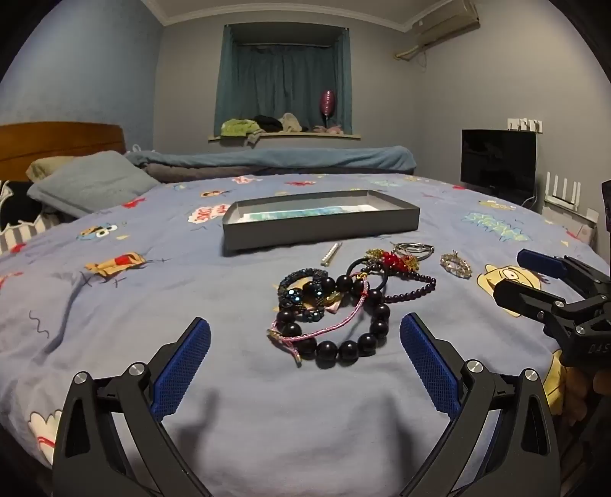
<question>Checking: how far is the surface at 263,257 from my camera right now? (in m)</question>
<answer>The camera is separated from the surface at 263,257 by 0.277 m.</answer>
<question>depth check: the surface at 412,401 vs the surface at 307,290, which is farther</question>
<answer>Of the surface at 412,401 and the surface at 307,290, the one farther from the camera is the surface at 307,290.</answer>
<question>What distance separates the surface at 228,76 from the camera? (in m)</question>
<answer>From the viewpoint of this photo, the surface at 228,76 is 1.932 m away.</answer>
